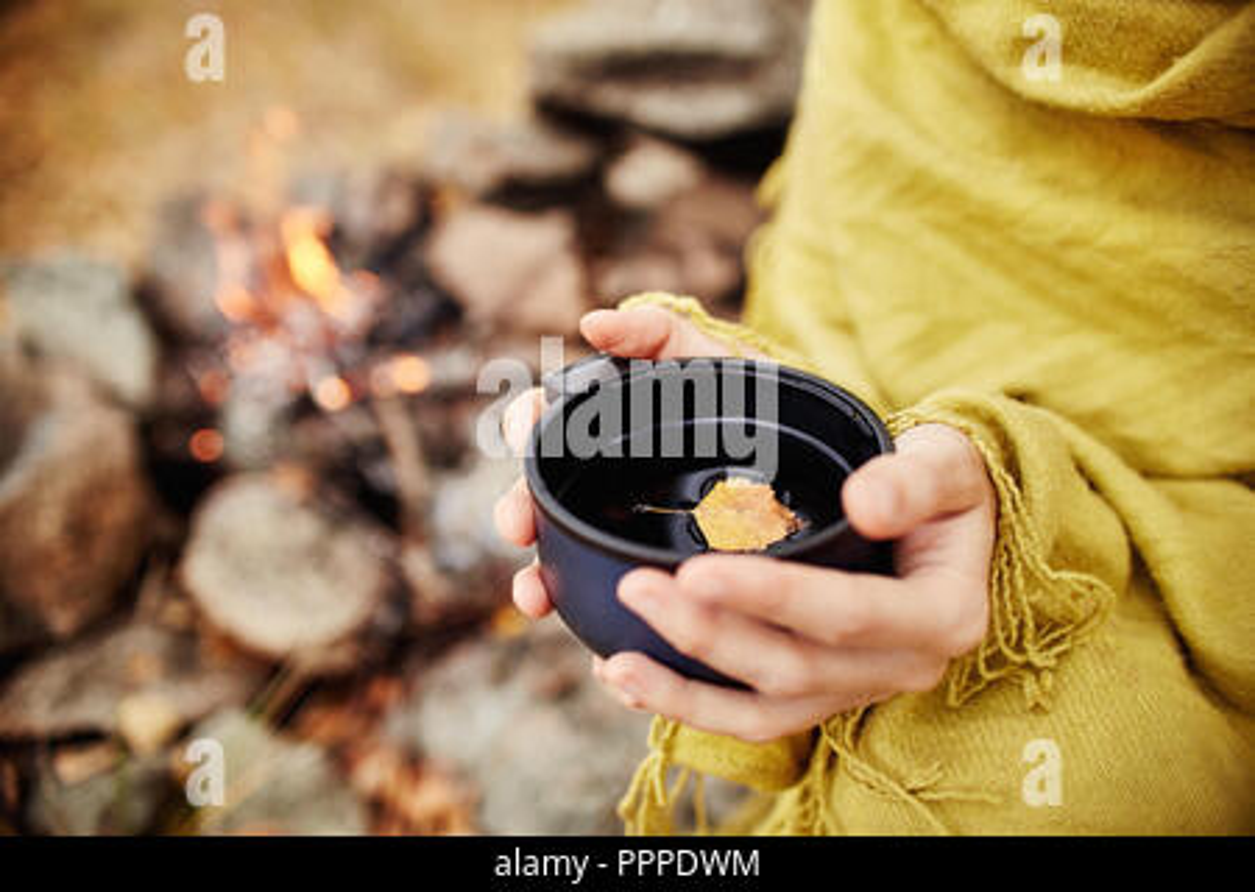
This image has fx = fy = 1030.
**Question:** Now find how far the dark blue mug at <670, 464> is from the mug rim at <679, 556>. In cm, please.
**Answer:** 8.5 cm

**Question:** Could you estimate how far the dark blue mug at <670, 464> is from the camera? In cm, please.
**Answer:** 33.2 cm

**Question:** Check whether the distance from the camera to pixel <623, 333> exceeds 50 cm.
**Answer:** nope

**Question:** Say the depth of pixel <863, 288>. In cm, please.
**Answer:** 42.5 cm

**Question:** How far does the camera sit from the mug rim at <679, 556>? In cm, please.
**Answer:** 25.0 cm

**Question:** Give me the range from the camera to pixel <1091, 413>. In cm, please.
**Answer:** 37.3 cm

